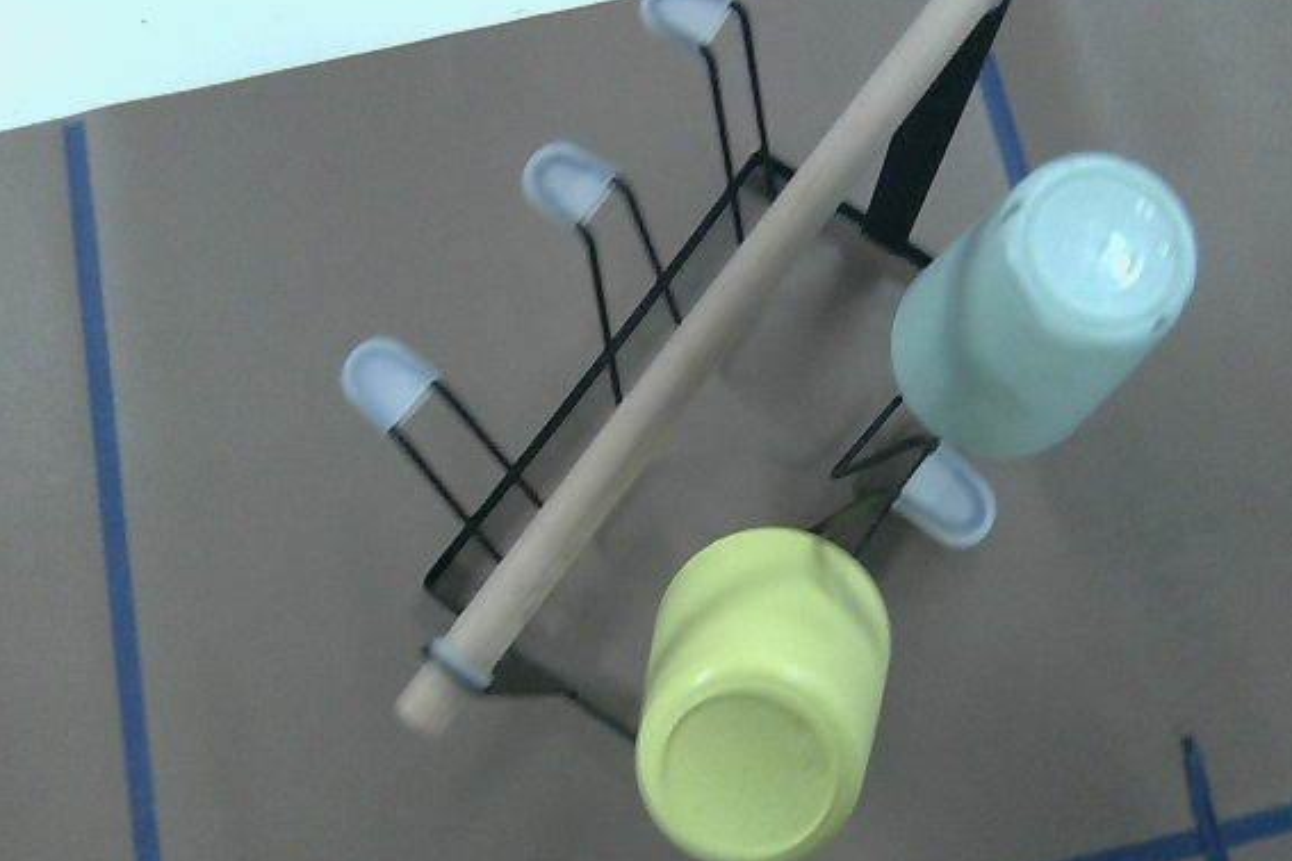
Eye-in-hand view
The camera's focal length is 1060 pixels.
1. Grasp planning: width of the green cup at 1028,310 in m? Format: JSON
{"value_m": 0.055}
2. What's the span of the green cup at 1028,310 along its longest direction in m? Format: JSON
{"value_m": 0.088}
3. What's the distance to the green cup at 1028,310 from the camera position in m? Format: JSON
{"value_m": 0.262}
